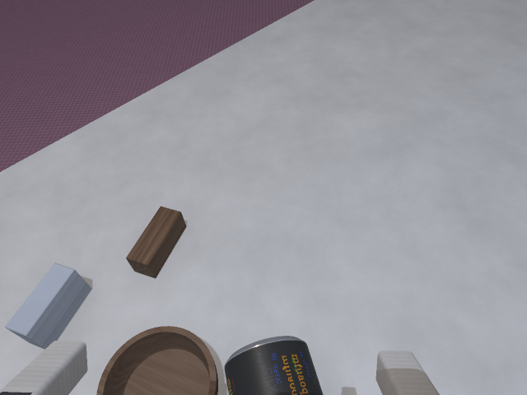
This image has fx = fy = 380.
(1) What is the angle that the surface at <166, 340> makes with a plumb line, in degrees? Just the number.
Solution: 7
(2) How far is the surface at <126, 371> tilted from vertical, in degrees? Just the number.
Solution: 12
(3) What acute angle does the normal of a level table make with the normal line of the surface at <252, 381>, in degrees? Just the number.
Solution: 25
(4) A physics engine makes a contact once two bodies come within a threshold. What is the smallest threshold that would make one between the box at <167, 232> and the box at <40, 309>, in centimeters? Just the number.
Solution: 4.3
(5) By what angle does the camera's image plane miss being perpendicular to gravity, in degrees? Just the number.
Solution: 39
